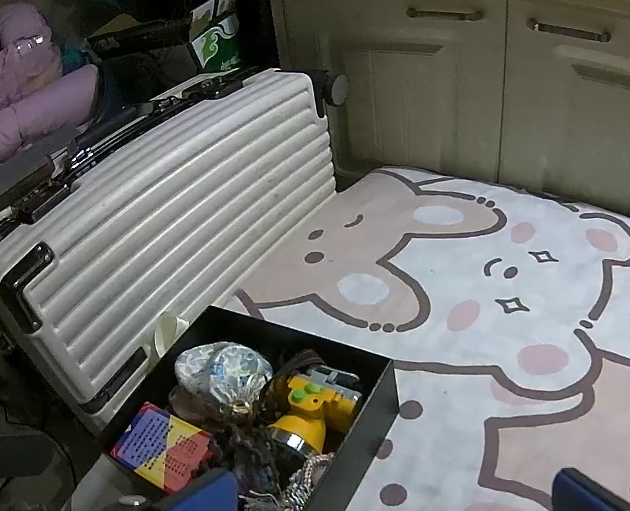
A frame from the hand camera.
[request] The bear mat at 619,370 — depth?
[reply] Looks like 388 millimeters.
[request] i need the depth for the point at 157,401
[reply] Looks like 418 millimeters.
[request] Could you check which is nearer to the camera, the point at 566,355 or the point at 310,80?
[reply] The point at 566,355 is in front.
[request] Which has more distance from the camera: the point at 478,35 or the point at 314,403?
[reply] The more distant is the point at 478,35.
[request] How much distance lies between the point at 566,355 and the bear mat at 619,370, point to point?
[reply] Best guess: 56 millimeters.
[request] Find the distance between the point at 310,80 and the point at 478,35.
[reply] 229 millimeters or so.
